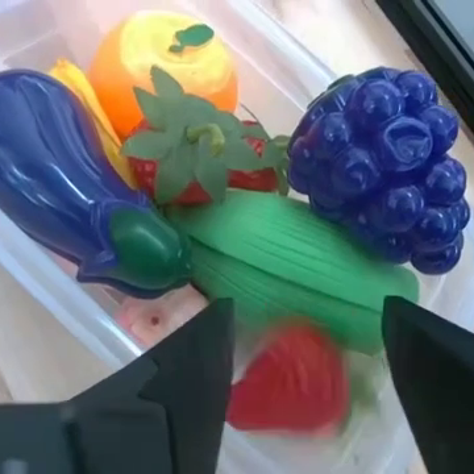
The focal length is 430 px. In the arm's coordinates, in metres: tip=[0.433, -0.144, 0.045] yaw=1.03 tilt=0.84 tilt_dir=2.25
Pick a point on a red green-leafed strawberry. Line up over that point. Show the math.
Red green-leafed strawberry: at (289, 396)
Spot straight below the gripper: (279, 328)
Gap right in the image: about 0.005 m
Gap up in the image: about -0.019 m
Image right, in the arm's axes = (cos(yaw), sin(yaw)) = (cos(1.03), sin(1.03)) = (0.515, 0.857)
Image up, in the arm's axes = (-sin(yaw), cos(yaw)) = (-0.857, 0.515)
Move = gap right * image right + gap up * image up = 0.005 * (0.515, 0.857) + (-0.019) * (-0.857, 0.515) = (0.019, -0.006) m
New position = tip + move = (0.433, -0.144) + (0.019, -0.006) = (0.452, -0.150) m
Length of the move = sqrt(0.019^2 + (-0.006)^2) = 0.01992 m
Lined up before moving (within 0.02 m)? 0.01992 < 0.02, so yes
